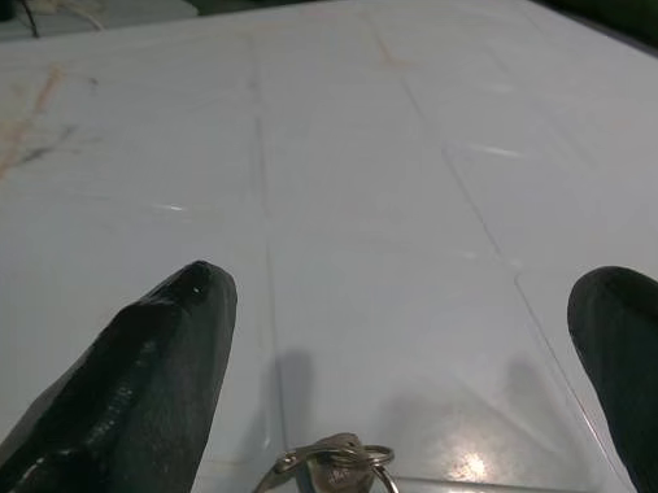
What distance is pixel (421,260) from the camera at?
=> About 234 millimeters.
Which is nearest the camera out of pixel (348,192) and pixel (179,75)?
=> Pixel (348,192) is nearer.
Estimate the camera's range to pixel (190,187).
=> Roughly 244 millimeters from the viewpoint.
